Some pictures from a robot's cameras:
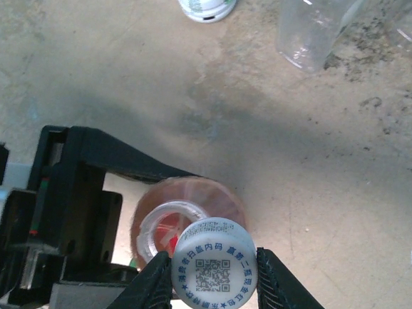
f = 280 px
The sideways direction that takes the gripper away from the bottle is left.
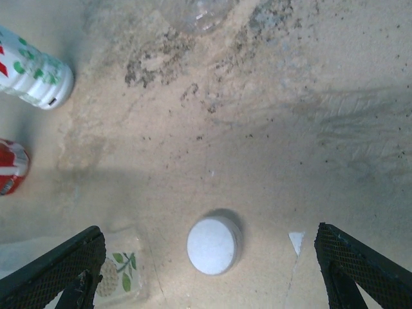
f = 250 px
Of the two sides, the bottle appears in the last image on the left.
